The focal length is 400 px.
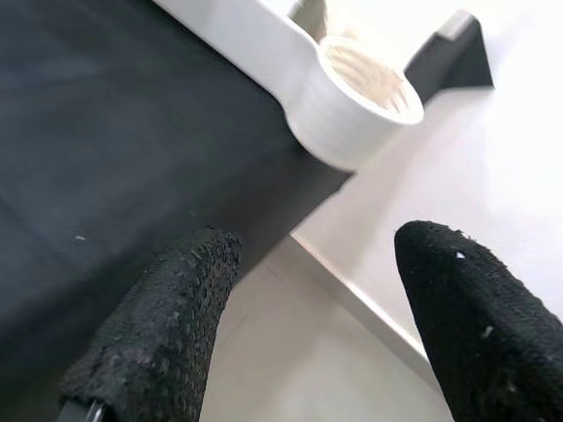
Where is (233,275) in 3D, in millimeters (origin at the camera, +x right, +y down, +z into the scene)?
(-12, 16, 99)

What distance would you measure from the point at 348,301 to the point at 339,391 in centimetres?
20.7

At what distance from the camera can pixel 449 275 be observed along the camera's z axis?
0.074 metres

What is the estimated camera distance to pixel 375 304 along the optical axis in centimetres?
94.6

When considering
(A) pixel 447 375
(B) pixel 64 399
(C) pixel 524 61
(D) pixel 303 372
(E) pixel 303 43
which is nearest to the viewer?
(B) pixel 64 399

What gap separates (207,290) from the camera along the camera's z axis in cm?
7.4

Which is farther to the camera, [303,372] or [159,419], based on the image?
[303,372]

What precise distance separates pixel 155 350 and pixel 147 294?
11mm

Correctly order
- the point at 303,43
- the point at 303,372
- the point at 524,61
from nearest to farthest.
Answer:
the point at 303,43
the point at 524,61
the point at 303,372

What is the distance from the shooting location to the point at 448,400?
0.074 meters

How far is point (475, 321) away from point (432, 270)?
0.017 meters

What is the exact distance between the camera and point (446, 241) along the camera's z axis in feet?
0.263

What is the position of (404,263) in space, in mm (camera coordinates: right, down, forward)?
(30, 13, 97)

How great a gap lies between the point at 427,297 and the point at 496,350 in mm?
23

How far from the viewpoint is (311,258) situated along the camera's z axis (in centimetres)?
96.5

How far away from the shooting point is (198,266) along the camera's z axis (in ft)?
0.240

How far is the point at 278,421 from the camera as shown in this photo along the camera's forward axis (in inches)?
30.86

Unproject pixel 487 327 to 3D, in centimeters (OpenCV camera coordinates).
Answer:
(3.3, 1.8, 6.3)

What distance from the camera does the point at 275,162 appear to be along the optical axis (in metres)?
0.210

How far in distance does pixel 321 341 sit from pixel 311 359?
5.4cm

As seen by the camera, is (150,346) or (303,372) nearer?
(150,346)
